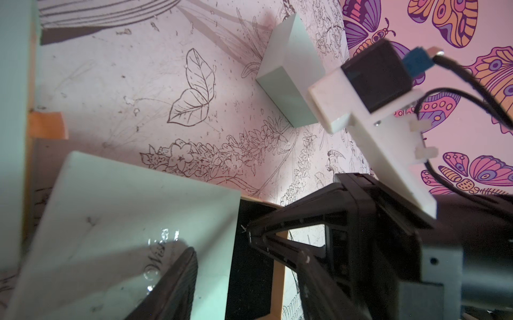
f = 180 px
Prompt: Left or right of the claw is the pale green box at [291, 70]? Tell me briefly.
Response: Confirmed: right.

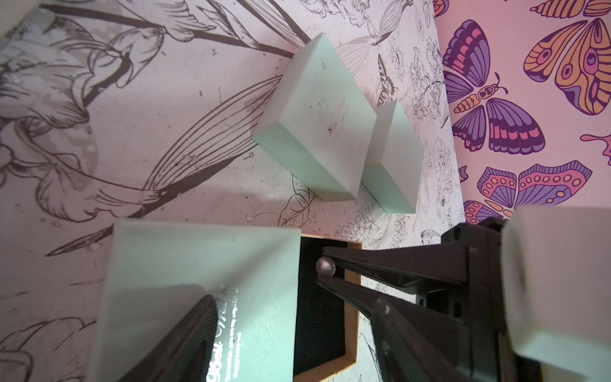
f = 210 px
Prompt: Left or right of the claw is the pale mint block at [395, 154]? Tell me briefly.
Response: Confirmed: right.

